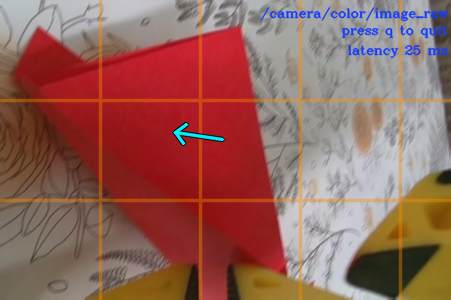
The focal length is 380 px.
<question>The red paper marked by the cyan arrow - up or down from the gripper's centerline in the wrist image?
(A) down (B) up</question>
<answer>(B) up</answer>
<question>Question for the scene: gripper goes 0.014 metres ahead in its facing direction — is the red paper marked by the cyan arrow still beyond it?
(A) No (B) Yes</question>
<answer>(B) Yes</answer>
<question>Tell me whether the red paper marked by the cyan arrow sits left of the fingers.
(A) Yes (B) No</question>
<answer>(A) Yes</answer>
